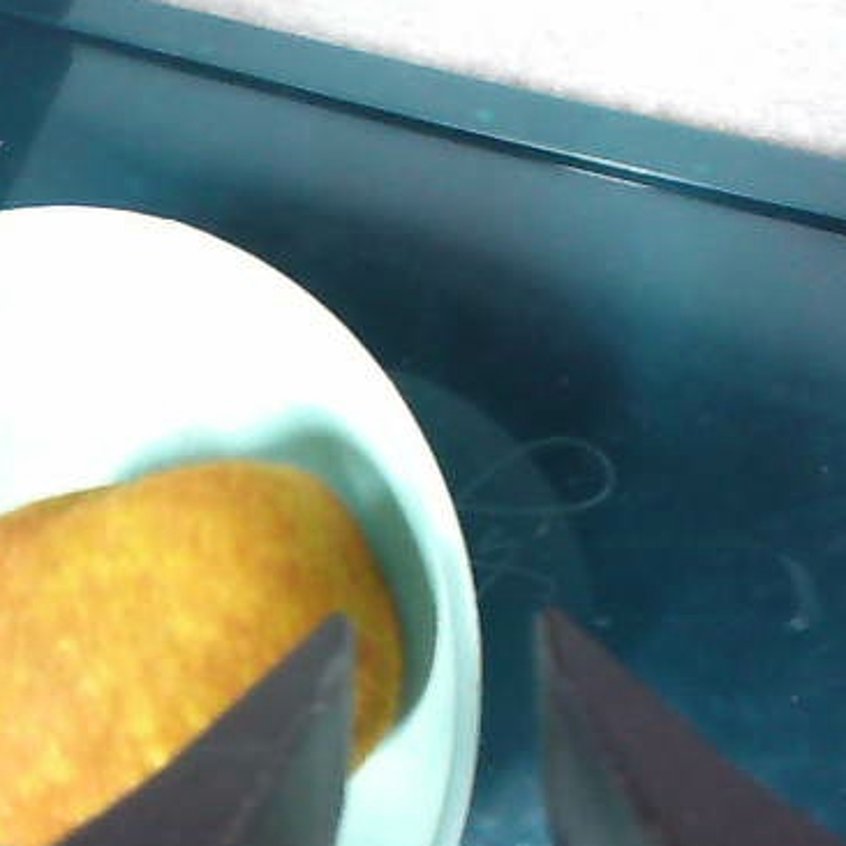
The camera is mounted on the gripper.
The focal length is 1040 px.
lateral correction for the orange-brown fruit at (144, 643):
left
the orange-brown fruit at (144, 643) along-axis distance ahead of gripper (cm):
1.1
